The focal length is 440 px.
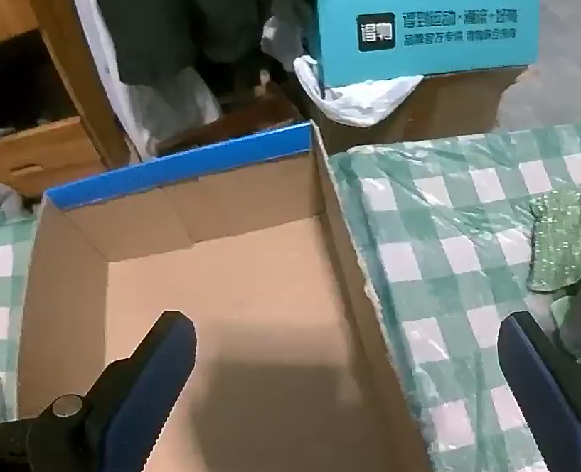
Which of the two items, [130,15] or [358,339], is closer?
[358,339]

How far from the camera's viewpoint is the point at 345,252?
11.29 inches

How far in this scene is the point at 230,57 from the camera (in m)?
0.585

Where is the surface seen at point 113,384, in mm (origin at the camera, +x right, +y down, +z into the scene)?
(-37, 31, 81)

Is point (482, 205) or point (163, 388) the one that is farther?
point (482, 205)

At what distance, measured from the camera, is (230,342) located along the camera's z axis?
0.342 m

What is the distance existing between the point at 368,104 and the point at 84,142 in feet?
1.858

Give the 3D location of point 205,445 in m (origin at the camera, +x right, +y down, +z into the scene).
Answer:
(-0.068, 0.159, 0.300)

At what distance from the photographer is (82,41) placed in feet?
2.233

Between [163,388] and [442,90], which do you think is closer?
[163,388]

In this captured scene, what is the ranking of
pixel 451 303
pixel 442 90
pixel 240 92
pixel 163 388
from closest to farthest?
1. pixel 163 388
2. pixel 451 303
3. pixel 442 90
4. pixel 240 92

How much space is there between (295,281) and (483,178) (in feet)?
0.682

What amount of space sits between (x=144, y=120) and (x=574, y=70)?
3.779ft

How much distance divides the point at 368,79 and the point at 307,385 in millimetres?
409

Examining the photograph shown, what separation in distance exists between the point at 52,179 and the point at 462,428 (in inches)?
35.59

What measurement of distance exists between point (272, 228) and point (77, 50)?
572 millimetres

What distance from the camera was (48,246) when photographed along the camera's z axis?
30.2cm

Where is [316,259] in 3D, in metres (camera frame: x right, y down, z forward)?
(0.022, 0.020, 0.368)

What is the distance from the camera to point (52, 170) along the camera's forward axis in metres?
0.832

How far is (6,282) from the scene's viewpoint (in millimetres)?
400

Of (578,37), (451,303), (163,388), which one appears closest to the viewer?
(163,388)

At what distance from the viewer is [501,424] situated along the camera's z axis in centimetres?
27.5

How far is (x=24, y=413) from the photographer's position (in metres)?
0.221
